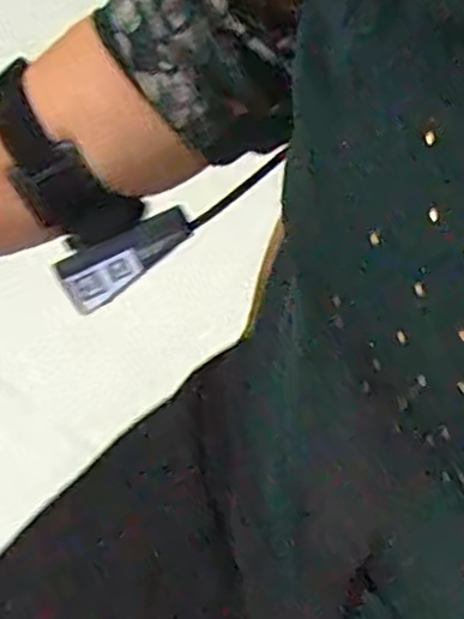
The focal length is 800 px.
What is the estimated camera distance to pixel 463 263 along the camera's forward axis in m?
0.165

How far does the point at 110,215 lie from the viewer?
0.405 metres

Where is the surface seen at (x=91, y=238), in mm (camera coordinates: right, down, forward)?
(-69, -37, 407)

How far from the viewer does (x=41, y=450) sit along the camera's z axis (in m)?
1.165

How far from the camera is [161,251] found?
40.8cm

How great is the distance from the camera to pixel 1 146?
38.1cm

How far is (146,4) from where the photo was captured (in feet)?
1.129

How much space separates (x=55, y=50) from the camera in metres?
0.380

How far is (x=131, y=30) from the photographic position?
0.344 metres

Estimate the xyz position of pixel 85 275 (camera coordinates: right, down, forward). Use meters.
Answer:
(-0.071, -0.018, 0.403)

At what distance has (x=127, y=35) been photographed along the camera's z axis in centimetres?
34.4

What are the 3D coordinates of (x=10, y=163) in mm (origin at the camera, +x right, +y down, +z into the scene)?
(-101, -68, 379)
